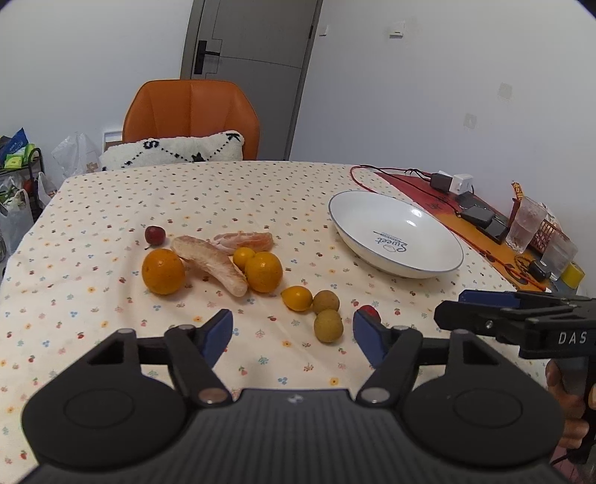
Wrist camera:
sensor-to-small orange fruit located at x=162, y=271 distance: 8.9 inches.
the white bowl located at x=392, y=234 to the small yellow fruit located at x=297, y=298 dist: 9.2 inches.
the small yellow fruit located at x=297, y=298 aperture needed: 1.1 inches.
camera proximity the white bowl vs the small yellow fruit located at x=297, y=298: The small yellow fruit.
